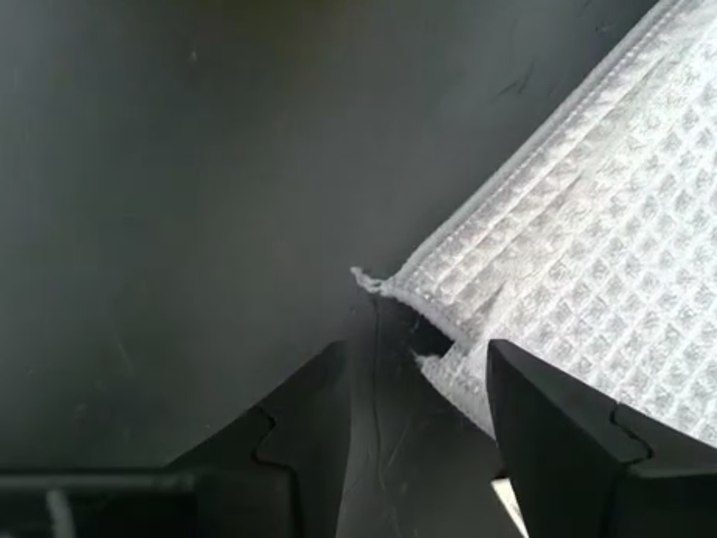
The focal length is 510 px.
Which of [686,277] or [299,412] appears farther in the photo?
[686,277]

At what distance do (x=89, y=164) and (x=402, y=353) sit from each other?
118 millimetres

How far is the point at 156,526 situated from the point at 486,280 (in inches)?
4.36

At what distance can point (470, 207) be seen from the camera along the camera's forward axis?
0.14 metres

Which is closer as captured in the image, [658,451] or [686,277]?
[658,451]

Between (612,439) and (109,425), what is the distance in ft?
0.51

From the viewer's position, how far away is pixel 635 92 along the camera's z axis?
0.14m

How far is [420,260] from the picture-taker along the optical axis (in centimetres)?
14.4

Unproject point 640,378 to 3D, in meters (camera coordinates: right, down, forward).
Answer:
(0.076, 0.029, 0.132)

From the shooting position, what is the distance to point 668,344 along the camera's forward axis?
13.1cm

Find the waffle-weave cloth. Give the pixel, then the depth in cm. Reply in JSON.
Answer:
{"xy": [668, 227], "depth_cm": 13.2}

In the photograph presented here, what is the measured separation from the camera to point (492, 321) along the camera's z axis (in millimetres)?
132

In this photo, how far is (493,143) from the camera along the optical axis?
0.480 ft

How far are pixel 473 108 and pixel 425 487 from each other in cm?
11.3

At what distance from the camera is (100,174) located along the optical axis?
0.17 meters

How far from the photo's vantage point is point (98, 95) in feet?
0.55

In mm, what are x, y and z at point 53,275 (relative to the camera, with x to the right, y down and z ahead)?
(-101, 2, 169)

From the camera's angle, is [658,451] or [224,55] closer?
[658,451]
